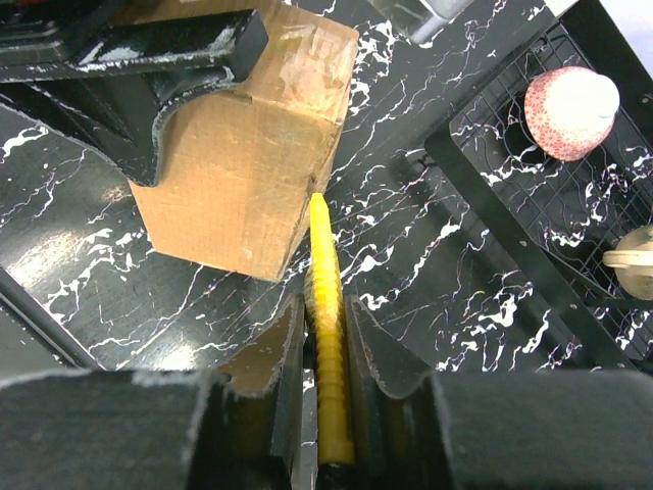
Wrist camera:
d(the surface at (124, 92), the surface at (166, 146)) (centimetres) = 4
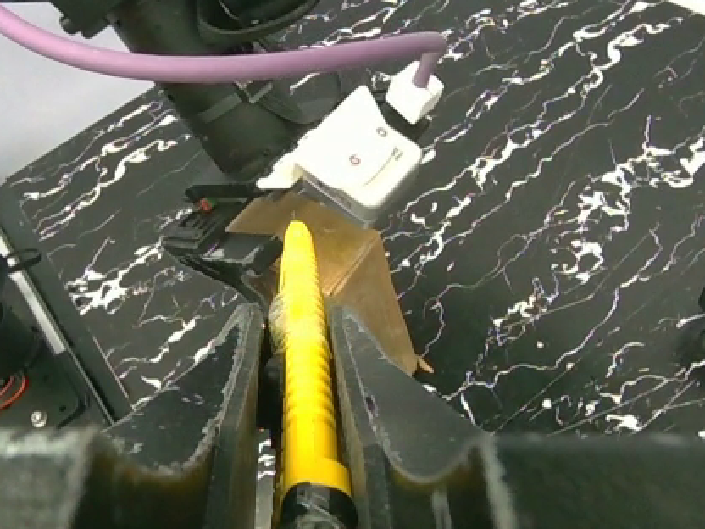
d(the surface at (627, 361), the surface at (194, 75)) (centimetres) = 44
